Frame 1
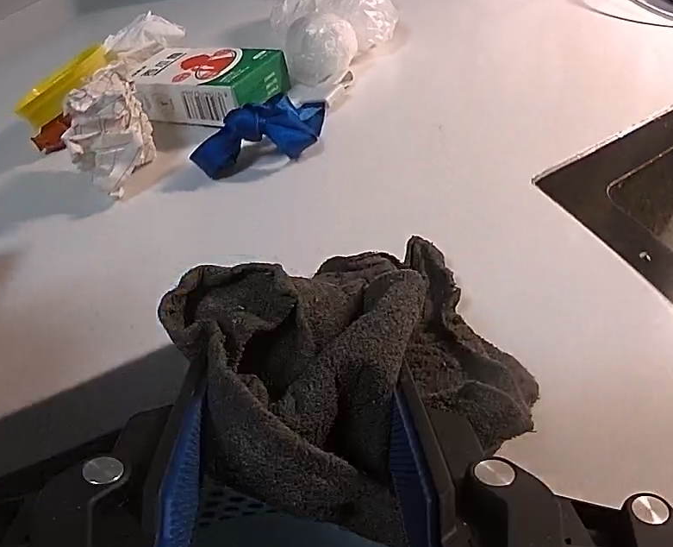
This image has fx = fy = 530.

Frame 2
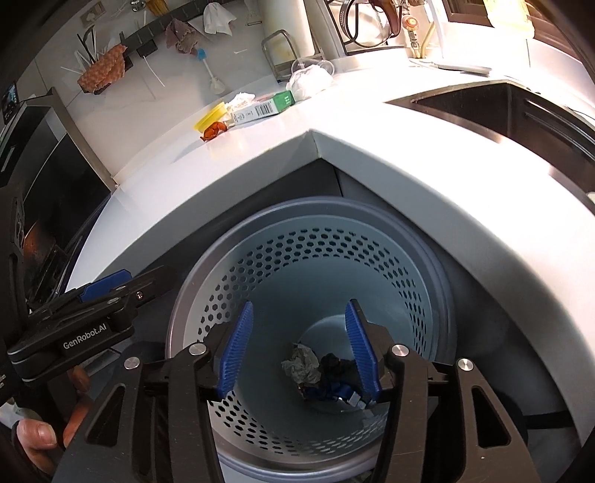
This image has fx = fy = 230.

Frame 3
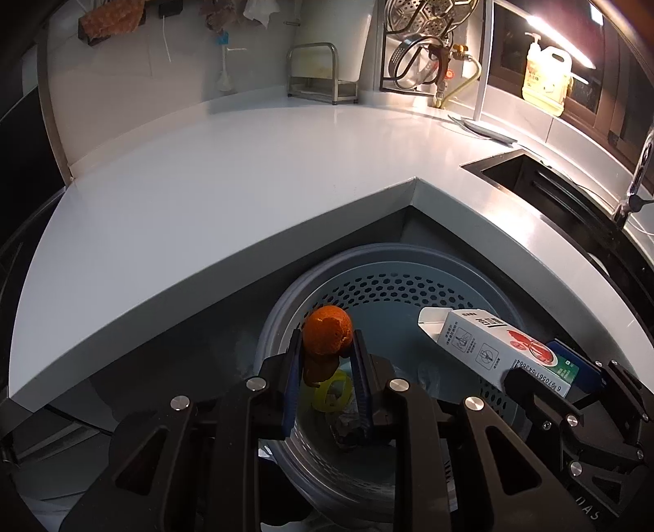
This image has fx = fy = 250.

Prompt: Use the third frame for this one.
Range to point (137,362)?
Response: ~15.5 centimeters.

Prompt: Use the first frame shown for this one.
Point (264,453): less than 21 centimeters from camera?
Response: Yes.

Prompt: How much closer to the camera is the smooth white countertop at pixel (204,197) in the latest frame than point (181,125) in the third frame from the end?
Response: 8.2 centimeters.

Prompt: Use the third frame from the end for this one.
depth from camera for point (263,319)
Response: ~12.2 centimeters.

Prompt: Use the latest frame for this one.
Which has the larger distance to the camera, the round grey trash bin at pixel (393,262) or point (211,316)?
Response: The round grey trash bin at pixel (393,262).

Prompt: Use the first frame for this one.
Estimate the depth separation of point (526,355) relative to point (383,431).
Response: ~4.9 centimeters.

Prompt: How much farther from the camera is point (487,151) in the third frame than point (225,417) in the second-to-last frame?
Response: 18.1 centimeters.

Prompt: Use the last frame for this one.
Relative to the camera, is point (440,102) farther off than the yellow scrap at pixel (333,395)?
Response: Yes.

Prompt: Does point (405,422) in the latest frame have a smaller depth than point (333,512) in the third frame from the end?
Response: Yes.

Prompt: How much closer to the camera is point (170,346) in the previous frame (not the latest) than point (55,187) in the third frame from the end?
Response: 8.3 centimeters.

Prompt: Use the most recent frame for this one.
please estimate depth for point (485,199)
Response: ~22.6 centimeters.

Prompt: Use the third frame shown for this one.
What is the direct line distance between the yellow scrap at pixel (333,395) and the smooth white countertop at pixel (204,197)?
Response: ~31.7 centimeters.

